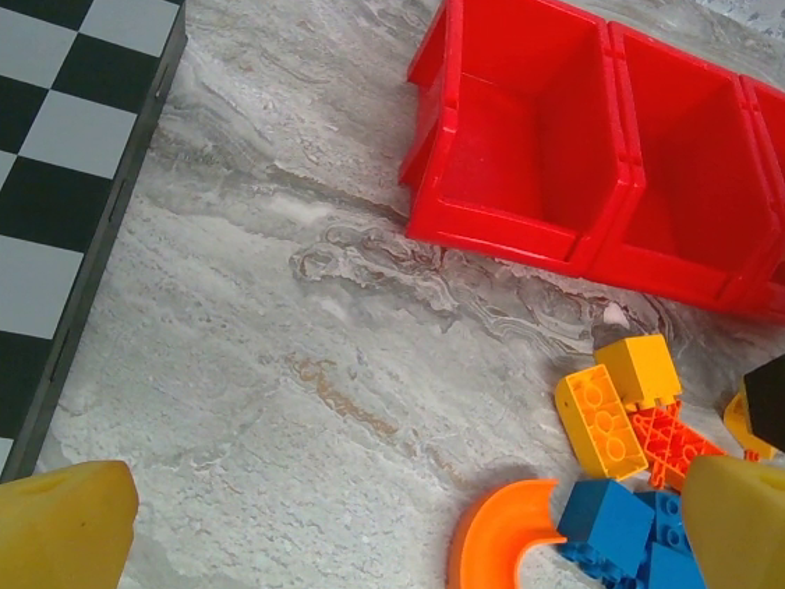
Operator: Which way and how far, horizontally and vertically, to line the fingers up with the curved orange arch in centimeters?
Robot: right 5.4 cm, down 16.2 cm
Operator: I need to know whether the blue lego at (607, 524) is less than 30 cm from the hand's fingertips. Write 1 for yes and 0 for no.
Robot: 1
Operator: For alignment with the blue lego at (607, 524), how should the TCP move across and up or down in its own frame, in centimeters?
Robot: right 10.6 cm, down 16.3 cm
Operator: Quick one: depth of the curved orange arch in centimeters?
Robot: around 28.4 cm
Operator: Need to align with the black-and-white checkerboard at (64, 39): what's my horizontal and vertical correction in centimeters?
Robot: left 17.3 cm, up 6.5 cm
